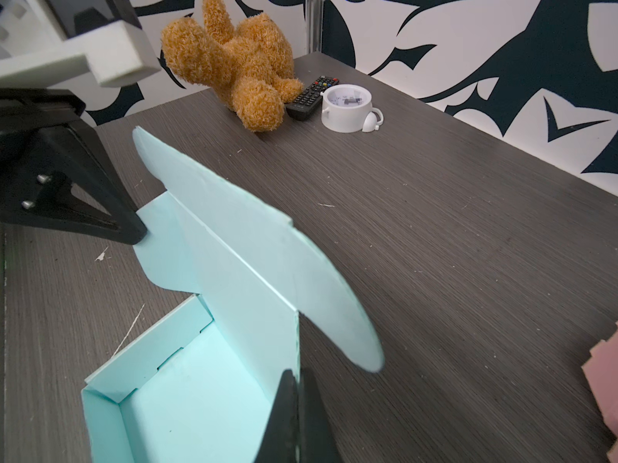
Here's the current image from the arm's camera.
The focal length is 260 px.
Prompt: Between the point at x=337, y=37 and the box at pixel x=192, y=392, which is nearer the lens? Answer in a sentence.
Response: Of the two, the box at pixel x=192, y=392 and the point at x=337, y=37, the one nearest the camera is the box at pixel x=192, y=392.

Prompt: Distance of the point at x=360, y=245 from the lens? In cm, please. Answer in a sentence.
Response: In this image, the depth of the point at x=360, y=245 is roughly 32.2 centimeters.

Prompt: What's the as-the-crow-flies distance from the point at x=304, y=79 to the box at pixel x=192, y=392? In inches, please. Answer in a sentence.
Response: The straight-line distance between the point at x=304, y=79 and the box at pixel x=192, y=392 is 24.1 inches.

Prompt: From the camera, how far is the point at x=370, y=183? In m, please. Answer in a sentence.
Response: Seen from the camera, the point at x=370, y=183 lies at a depth of 0.392 meters.

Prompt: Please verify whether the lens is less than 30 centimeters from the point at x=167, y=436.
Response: Yes.

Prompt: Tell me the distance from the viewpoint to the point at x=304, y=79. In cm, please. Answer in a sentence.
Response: The estimated depth of the point at x=304, y=79 from the camera is 60.9 centimeters.

